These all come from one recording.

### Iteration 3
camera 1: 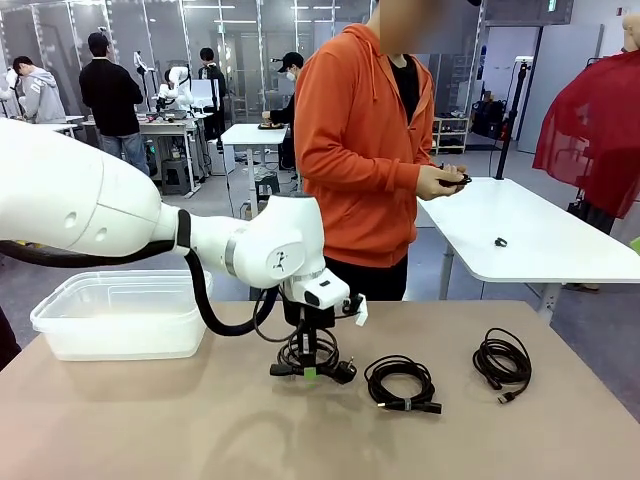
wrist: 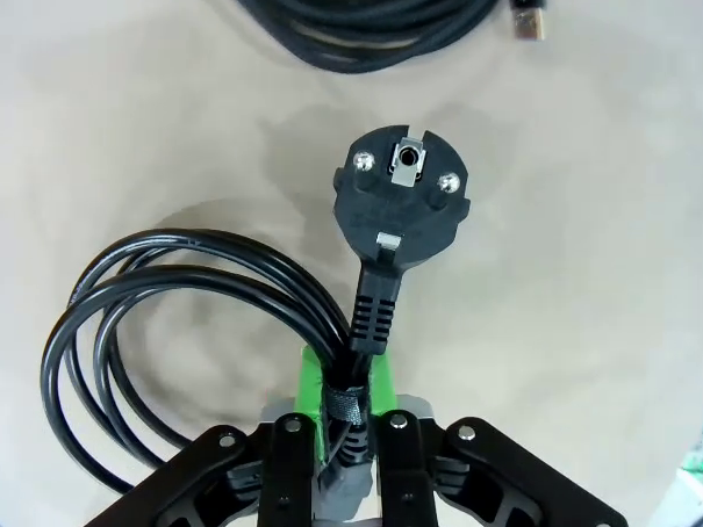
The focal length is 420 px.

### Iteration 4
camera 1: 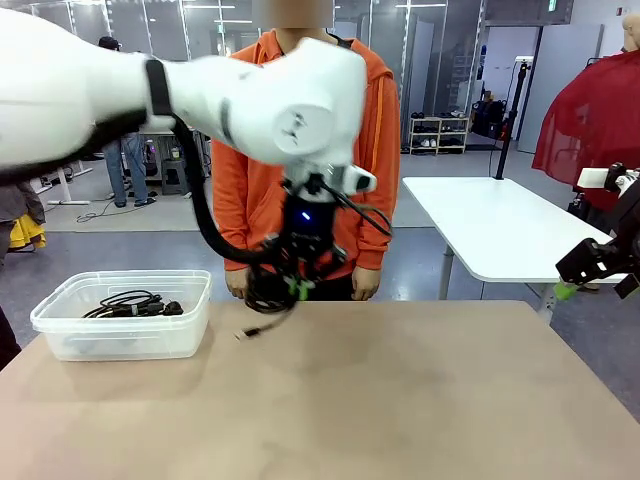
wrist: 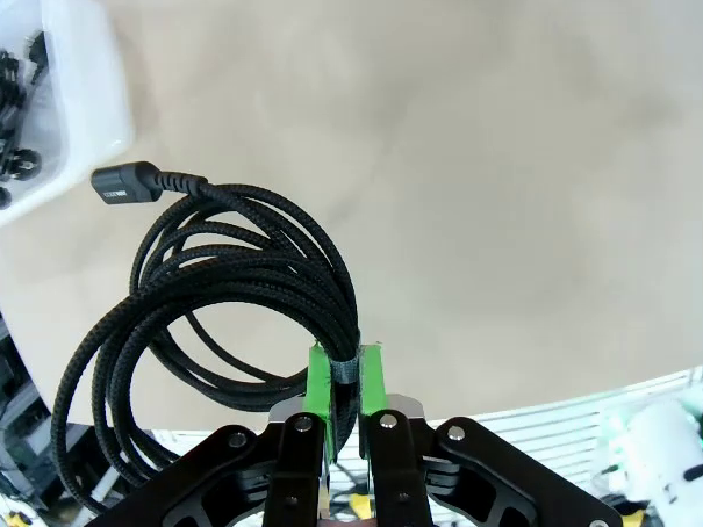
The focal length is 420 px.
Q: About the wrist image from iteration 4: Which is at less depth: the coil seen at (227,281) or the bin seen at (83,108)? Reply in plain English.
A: It looks like the coil is nearer.
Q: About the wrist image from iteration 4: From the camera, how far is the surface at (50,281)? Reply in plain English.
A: Close to 0.460m.
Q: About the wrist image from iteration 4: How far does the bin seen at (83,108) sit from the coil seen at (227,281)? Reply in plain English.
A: Somewhere around 0.269m.
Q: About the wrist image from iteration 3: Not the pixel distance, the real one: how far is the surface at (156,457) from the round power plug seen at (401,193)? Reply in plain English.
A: My estimate is 0.169m.
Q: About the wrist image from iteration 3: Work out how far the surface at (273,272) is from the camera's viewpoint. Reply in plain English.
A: 0.132m or so.
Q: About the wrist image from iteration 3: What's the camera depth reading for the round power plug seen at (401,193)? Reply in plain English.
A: Its depth is about 0.110m.
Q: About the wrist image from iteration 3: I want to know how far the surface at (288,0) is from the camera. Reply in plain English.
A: Close to 0.116m.
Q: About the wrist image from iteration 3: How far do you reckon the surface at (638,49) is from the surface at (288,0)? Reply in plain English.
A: Around 0.155m.
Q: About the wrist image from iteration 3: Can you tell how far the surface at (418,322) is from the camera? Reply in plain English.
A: Estimated at 0.178m.
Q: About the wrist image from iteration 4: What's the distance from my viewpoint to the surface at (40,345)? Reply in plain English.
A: About 0.505m.
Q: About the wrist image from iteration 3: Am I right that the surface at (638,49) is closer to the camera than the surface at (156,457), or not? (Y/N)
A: Y
